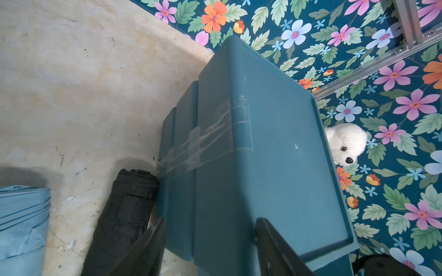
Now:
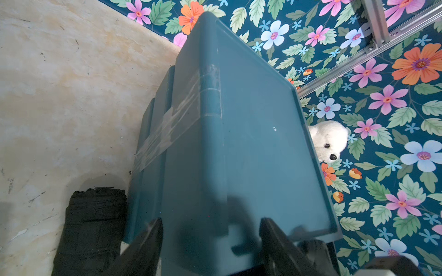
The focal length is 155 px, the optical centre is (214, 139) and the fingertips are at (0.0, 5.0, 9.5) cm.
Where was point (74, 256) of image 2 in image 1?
[115, 221]
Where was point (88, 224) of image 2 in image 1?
[129, 198]
